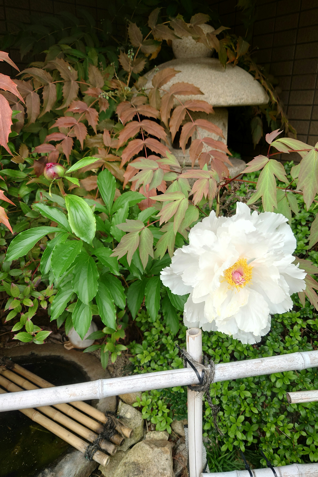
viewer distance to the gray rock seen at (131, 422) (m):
0.833
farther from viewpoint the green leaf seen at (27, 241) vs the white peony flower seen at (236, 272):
green leaf
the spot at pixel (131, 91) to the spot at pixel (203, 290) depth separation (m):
0.500
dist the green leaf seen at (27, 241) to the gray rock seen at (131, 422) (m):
0.492
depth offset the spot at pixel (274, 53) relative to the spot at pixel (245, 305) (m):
0.720
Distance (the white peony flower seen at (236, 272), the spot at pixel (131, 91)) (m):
0.668
